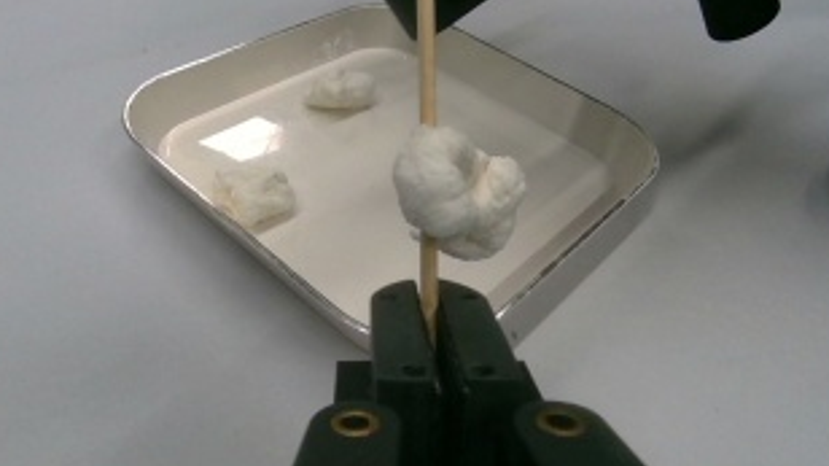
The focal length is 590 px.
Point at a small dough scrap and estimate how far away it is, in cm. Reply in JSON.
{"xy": [340, 90], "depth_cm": 22.7}
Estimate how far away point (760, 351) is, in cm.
17.9
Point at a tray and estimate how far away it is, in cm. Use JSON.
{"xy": [219, 114], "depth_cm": 22.7}
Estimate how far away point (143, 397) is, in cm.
14.9
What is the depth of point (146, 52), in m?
0.255
